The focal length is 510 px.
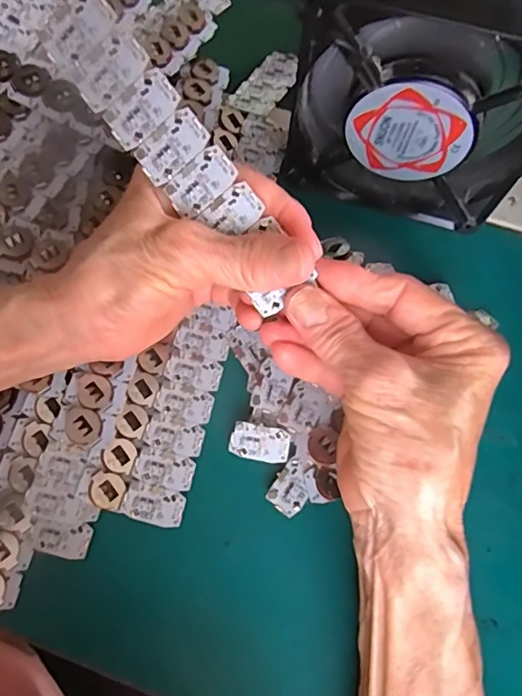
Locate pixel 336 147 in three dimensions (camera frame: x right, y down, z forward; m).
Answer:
(0.044, -0.120, 0.317)

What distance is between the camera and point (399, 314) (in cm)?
22.5

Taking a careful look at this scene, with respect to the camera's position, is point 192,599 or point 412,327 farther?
point 192,599

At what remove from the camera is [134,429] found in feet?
0.856

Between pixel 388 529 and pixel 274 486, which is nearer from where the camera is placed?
pixel 388 529

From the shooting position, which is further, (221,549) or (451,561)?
(221,549)

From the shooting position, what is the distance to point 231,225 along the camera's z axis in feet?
0.735

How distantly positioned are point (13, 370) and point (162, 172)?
109 mm

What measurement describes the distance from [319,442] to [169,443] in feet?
0.254

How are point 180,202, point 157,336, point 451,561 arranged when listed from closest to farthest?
point 451,561 → point 180,202 → point 157,336

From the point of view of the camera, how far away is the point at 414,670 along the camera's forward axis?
7.65 inches

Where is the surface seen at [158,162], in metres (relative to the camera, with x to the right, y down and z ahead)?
(-0.043, -0.077, 0.215)

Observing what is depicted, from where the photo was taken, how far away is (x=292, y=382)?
0.272 meters

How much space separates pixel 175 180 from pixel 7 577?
8.00 inches

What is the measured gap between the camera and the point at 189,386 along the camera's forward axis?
0.273 metres

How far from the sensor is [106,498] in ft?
0.807

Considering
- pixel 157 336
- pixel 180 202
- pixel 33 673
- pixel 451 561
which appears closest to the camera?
pixel 451 561

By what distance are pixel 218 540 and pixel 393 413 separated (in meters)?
0.118

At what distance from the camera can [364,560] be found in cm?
20.9

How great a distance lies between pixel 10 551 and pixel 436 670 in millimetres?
195

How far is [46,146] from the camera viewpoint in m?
0.281

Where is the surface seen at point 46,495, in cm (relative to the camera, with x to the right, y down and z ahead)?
(-10.6, 7.2, 24.1)

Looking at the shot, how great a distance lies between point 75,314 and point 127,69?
99mm
